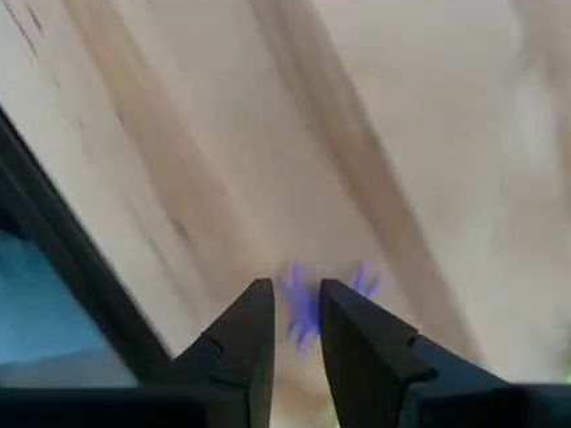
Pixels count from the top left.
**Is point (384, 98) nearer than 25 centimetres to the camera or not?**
Yep.

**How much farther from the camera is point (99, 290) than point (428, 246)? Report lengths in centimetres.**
Estimated 2.8 centimetres.

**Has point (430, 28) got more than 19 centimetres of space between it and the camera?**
Nope.

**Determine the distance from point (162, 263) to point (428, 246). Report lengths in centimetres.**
It's about 8.3 centimetres.

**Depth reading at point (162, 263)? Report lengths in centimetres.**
The depth is 14.0 centimetres.

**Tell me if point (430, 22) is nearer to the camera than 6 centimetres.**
Nope.

